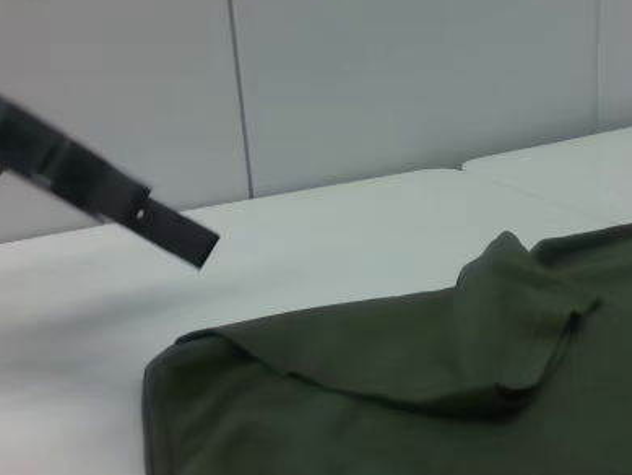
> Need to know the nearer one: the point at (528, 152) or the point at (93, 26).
Should be the point at (93, 26).
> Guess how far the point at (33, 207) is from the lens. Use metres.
0.839 metres, roughly.
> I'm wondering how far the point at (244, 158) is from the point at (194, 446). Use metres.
Just about 0.476 metres.
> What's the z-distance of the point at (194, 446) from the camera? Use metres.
Roughly 0.455 metres.
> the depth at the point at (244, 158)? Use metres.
Depth: 0.900 metres.
